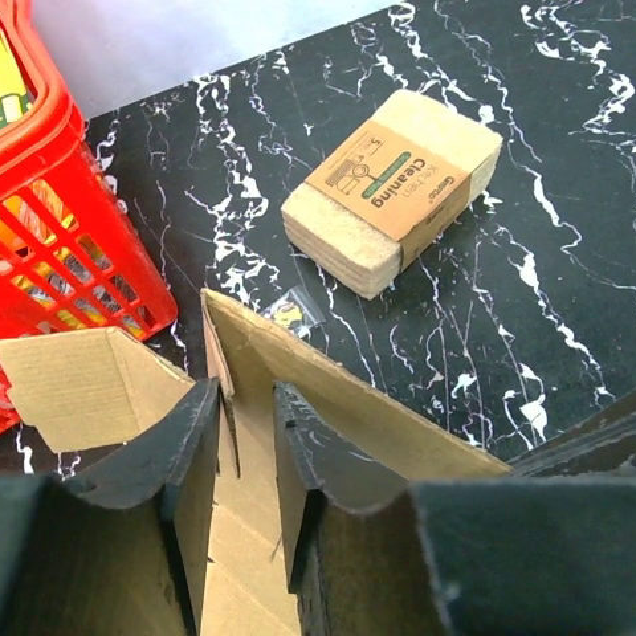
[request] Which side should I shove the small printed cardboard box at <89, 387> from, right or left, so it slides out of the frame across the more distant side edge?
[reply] left
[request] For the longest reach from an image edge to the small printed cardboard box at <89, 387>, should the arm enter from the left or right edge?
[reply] right
